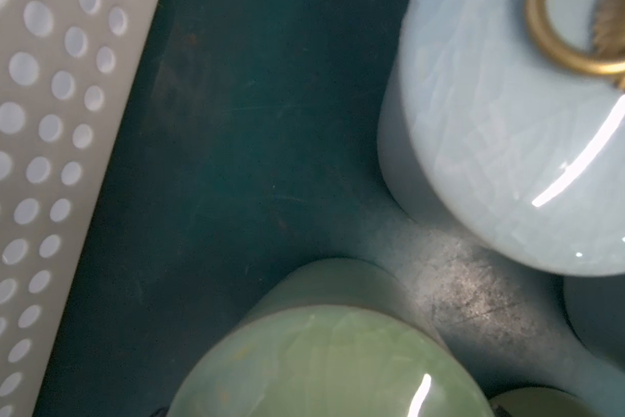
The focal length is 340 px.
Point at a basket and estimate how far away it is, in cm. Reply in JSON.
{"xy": [14, 141], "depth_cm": 9.8}
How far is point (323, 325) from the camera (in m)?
0.068
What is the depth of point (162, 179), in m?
0.158
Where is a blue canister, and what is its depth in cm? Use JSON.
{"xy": [595, 99], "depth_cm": 6.0}
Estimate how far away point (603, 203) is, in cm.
6.4
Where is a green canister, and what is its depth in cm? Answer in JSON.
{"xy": [320, 390], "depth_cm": 6.6}
